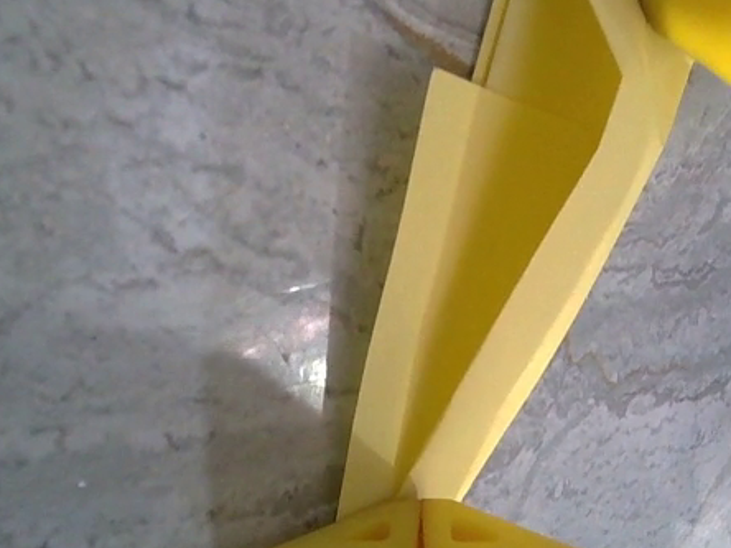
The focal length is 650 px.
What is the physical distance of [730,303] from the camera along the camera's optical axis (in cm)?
15.0

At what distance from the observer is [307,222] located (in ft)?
0.24

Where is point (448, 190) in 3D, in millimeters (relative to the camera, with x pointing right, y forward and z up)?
(11, 83, 11)

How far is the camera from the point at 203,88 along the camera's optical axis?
6.3 cm

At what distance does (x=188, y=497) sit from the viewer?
7.0 cm

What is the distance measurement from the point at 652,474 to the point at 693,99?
82mm

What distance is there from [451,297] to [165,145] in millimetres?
41

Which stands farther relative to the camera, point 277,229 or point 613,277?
point 613,277

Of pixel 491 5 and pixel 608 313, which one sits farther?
pixel 608 313

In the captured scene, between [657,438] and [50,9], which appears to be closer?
[50,9]

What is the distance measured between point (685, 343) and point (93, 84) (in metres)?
0.13

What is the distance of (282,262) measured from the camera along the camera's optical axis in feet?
0.24

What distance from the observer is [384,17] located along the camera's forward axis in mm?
74

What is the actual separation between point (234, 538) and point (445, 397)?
32 millimetres

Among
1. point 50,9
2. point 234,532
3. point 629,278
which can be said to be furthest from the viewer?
point 629,278

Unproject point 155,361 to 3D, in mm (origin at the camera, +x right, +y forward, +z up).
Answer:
(-21, 65, -9)

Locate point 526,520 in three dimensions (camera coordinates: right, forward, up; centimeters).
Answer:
(2.9, 11.3, -4.4)

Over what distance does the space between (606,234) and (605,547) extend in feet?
0.24

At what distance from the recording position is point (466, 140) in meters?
0.08

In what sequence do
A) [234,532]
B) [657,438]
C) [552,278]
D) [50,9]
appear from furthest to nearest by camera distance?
1. [657,438]
2. [552,278]
3. [234,532]
4. [50,9]

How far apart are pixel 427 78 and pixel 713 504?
6.08 inches

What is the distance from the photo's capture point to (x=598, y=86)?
0.09 meters

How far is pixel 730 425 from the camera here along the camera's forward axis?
0.544 ft
